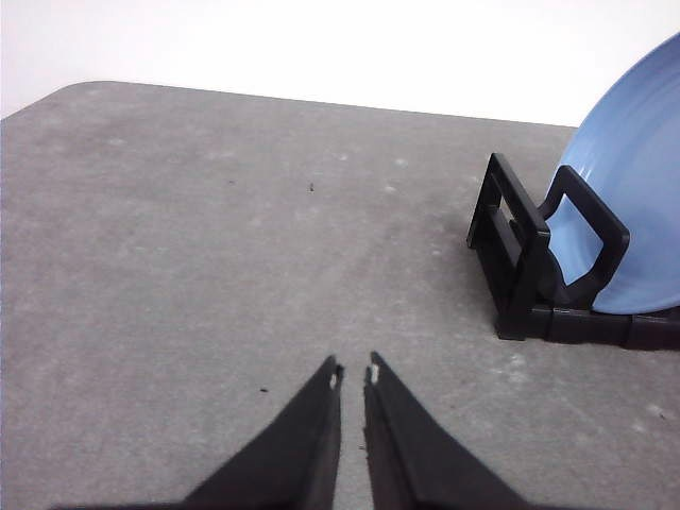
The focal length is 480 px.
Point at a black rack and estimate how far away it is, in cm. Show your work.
Position in the image: (537, 305)
Edge pixels: (569, 342), (582, 179)
Size in the image = sqrt((582 - 569)^2 + (342 - 179)^2) = 164 px
Actual size ≈ 11.3 cm
Depth = focal length * actual size / size in the image = 480 * 11.3 / 164 = 33.1 cm
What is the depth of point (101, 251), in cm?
34.9
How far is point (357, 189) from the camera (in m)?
0.47
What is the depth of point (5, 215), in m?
0.38
